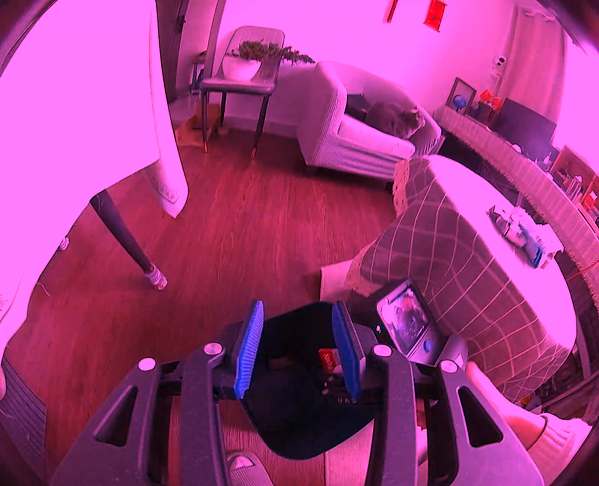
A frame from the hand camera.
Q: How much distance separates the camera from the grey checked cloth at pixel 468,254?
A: The grey checked cloth at pixel 468,254 lies at roughly 0.215 metres from the camera.
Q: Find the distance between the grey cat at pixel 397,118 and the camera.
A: Looking through the camera, the grey cat at pixel 397,118 is about 0.967 metres away.
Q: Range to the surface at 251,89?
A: In this image, the depth of the surface at 251,89 is roughly 0.963 metres.
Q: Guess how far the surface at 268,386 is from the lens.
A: The camera depth at the surface at 268,386 is 0.486 metres.
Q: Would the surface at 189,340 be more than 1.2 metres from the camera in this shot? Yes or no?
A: No.
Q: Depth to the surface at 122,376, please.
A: The camera depth at the surface at 122,376 is 0.397 metres.
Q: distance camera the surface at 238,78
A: Along the camera's viewing axis, the surface at 238,78 is 1.003 metres out.
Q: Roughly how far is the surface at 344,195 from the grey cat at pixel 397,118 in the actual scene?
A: Straight-line distance, the surface at 344,195 to the grey cat at pixel 397,118: 0.515 metres.
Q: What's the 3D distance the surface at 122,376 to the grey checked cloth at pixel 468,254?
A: Measured in 3D, the distance from the surface at 122,376 to the grey checked cloth at pixel 468,254 is 0.756 metres.
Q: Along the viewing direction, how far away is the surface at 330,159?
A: The surface at 330,159 lies at roughly 1.095 metres from the camera.
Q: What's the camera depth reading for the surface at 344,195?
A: Measured from the camera, the surface at 344,195 is 1.177 metres away.
